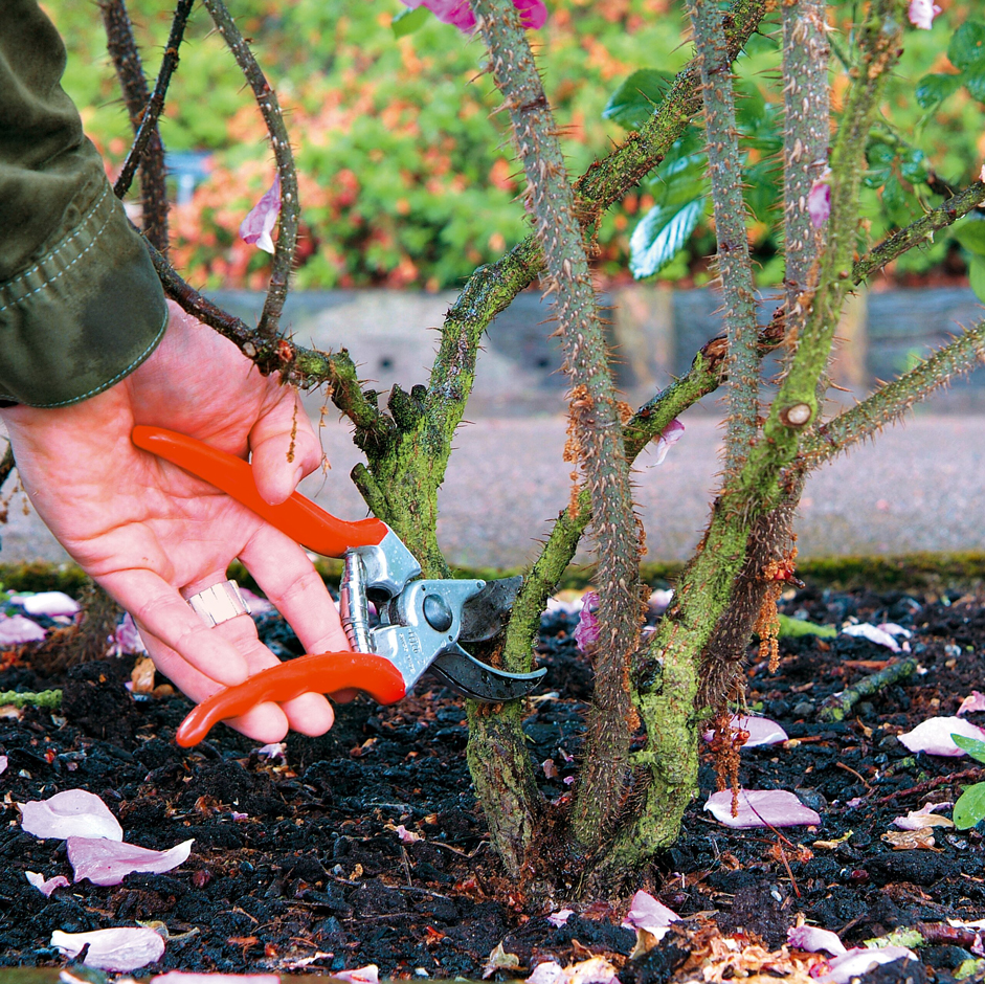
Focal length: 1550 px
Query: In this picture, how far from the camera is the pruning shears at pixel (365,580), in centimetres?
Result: About 67.4 centimetres
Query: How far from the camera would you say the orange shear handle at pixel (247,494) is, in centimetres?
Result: About 69.0 centimetres
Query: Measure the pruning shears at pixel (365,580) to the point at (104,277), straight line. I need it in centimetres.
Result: About 16.8 centimetres
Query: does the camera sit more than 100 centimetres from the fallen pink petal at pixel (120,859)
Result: No
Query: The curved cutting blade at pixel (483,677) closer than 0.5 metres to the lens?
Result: No
